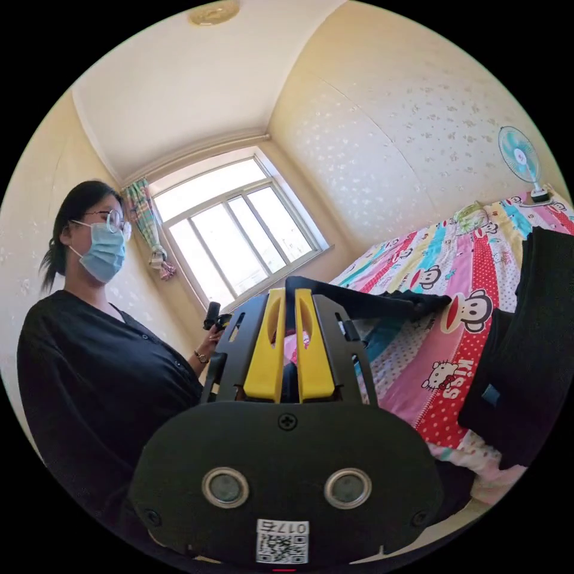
Which is nearest the camera out of the spot at column 350, row 216 and the spot at column 186, row 298? Format: JSON
Answer: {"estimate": "spot at column 186, row 298"}
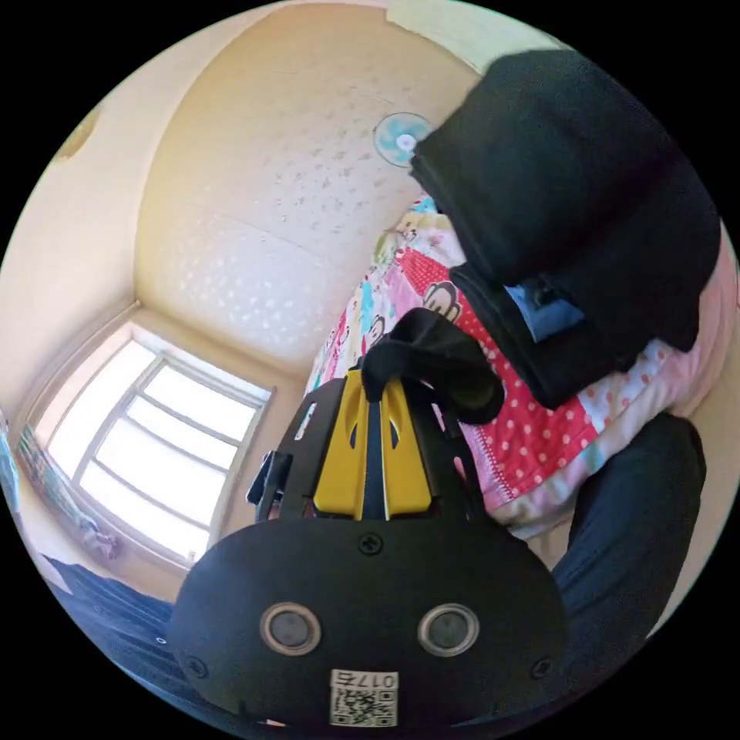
Which is nearest the camera out of the spot at column 272, row 190 and the spot at column 246, row 362? Format: JSON
Answer: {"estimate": "spot at column 272, row 190"}
